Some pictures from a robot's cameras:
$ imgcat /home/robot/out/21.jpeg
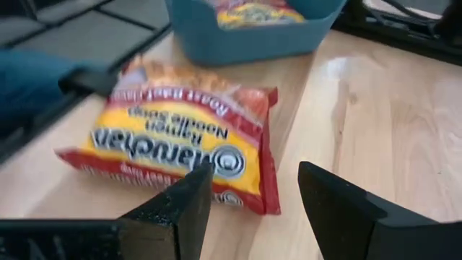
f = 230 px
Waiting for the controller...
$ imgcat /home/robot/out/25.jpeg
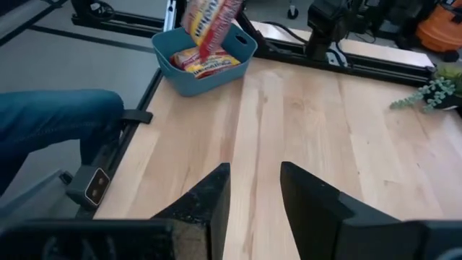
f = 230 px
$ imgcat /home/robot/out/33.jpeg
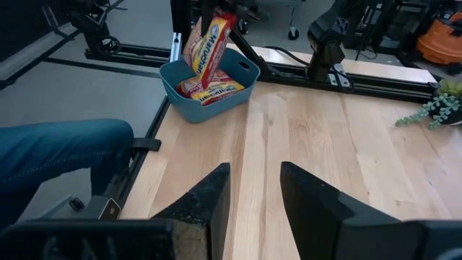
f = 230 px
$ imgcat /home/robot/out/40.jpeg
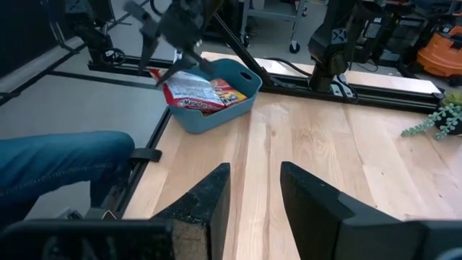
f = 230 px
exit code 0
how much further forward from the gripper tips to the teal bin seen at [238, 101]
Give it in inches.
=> 16.1 inches.
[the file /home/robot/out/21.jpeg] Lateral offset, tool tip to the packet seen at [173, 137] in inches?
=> Left by 1.9 inches.
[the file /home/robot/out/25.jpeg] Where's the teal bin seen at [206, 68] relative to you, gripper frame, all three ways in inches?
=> Left by 2.6 inches / up by 0.3 inches / forward by 15.7 inches.
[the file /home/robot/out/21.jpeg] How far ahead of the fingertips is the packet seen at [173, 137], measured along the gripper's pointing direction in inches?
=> 1.7 inches.
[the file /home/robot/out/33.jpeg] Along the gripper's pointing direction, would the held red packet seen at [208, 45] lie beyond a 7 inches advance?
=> Yep.
